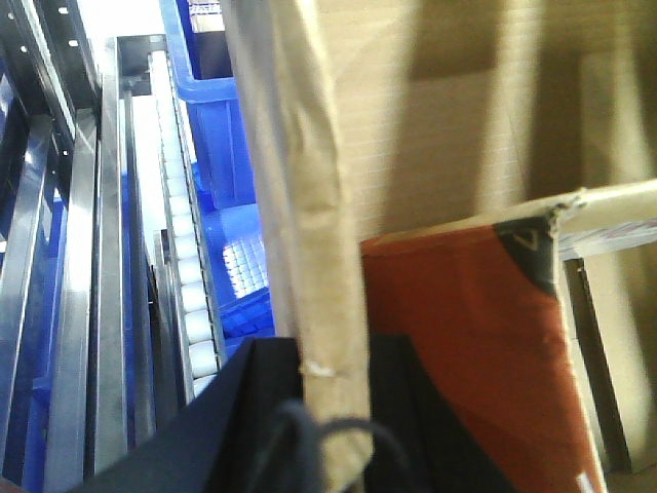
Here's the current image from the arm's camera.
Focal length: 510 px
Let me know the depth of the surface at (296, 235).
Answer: I'd estimate 3.5 in.
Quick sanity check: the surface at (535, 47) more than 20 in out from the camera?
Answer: no
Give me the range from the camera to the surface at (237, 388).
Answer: Maybe 3.5 in.
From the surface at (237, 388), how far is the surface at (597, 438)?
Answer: Roughly 10.6 in.
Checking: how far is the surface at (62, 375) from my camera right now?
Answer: About 16.6 in.
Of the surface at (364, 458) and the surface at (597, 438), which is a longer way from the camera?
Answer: The surface at (597, 438), by depth.
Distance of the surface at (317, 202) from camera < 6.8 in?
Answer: yes
